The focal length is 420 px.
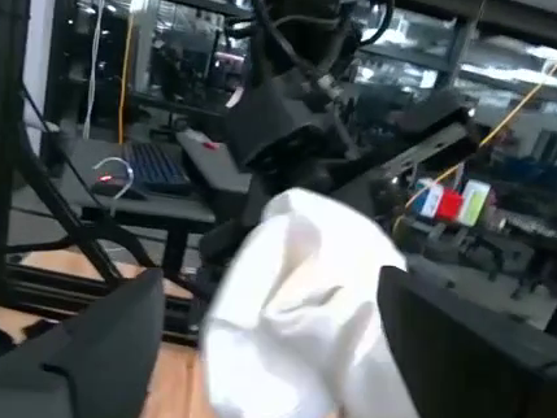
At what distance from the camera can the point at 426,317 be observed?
0.281 ft

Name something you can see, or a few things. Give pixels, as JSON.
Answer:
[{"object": "white cloth", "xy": [301, 317]}]

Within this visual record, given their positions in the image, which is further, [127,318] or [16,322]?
[16,322]

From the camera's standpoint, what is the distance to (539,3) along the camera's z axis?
152.55 inches

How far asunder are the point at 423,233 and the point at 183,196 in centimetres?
294.2

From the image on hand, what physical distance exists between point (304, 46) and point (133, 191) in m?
0.781

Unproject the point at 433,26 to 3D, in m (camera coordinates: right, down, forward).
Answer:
(1.401, -1.671, 3.987)

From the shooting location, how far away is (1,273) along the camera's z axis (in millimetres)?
565

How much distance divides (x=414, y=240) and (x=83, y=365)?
373.0 centimetres

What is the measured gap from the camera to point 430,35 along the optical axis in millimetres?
4006

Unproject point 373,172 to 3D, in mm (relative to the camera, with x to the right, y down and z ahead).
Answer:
(57, -23, 263)

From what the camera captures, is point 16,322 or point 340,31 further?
point 16,322

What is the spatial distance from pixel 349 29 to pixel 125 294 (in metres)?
0.236

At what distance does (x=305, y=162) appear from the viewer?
26.4 centimetres

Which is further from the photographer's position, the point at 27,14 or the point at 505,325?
the point at 27,14

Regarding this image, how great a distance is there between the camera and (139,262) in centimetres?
56.9

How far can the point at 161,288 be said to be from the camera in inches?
3.83

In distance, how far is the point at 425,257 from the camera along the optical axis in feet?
12.032
